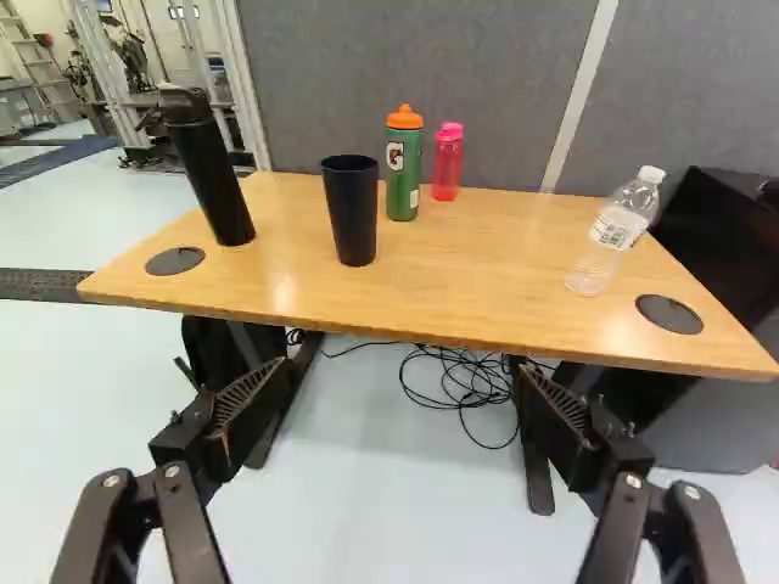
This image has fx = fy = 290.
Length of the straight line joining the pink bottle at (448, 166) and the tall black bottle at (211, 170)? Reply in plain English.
roughly 507 mm
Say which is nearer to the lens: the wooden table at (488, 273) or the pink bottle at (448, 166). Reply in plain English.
The wooden table sits closer.
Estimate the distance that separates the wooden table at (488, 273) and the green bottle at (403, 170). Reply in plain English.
Just about 277 mm.
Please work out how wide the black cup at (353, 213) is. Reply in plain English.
Somewhere near 78 mm.
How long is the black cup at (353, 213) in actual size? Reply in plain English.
close to 184 mm
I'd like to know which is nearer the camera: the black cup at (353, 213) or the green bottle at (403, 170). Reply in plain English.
Closer: the black cup
